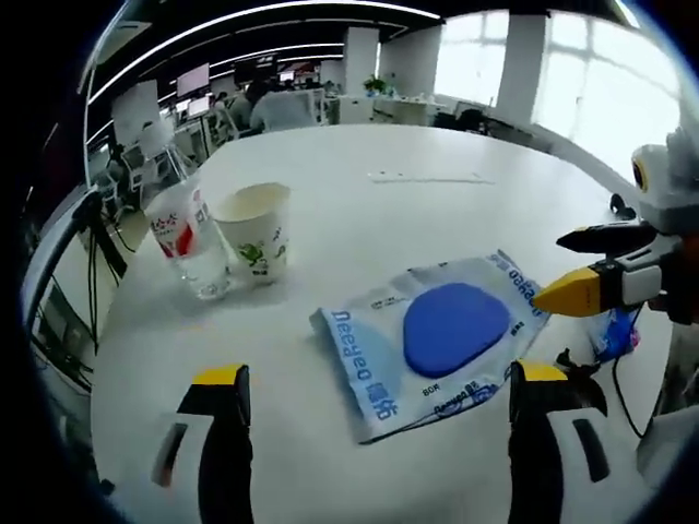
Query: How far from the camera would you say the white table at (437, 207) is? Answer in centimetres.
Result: 33.9 cm
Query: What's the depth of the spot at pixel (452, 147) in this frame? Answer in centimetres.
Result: 63.4 cm
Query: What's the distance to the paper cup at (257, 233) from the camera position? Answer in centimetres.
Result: 16.9 cm
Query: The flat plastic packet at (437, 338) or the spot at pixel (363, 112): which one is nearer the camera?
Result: the flat plastic packet at (437, 338)
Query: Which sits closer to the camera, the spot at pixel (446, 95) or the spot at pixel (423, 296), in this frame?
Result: the spot at pixel (423, 296)
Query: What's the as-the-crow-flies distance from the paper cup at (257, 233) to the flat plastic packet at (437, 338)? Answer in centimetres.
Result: 16.8 cm
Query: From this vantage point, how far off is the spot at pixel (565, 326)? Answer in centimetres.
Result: 19.2 cm
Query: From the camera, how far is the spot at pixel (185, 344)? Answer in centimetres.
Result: 15.7 cm
